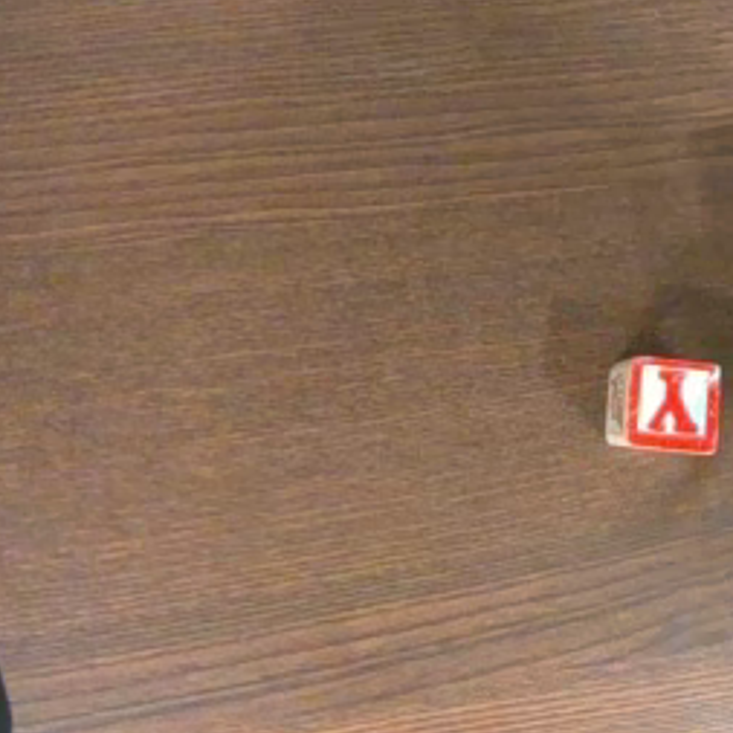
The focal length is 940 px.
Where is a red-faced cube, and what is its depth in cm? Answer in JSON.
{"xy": [664, 389], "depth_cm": 31.2}
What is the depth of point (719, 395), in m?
0.313
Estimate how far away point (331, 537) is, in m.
0.330
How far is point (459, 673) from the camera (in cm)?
32.9
